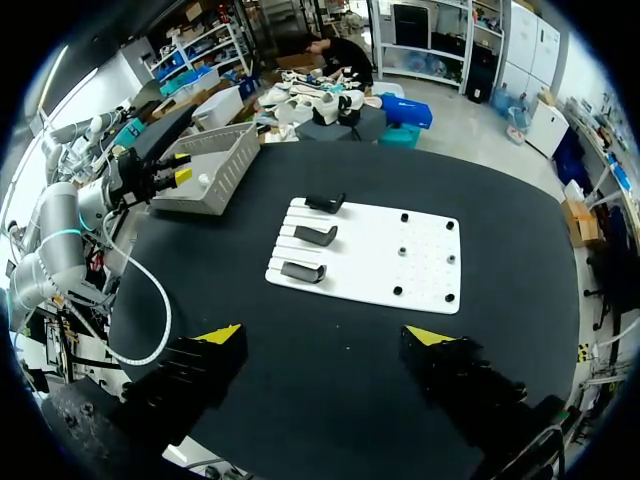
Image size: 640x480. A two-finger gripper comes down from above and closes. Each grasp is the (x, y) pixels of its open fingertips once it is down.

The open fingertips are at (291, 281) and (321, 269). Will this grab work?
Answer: No

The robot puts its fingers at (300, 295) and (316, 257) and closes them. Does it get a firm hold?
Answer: Yes

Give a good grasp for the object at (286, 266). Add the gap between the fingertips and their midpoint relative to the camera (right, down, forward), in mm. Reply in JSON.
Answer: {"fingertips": [[303, 289], [310, 262]], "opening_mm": 42, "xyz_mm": [-26, 36, 305]}

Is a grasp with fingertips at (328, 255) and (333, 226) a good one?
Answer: Yes

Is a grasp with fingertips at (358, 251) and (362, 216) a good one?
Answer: No

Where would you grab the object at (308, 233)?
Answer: [[314, 252], [320, 228]]

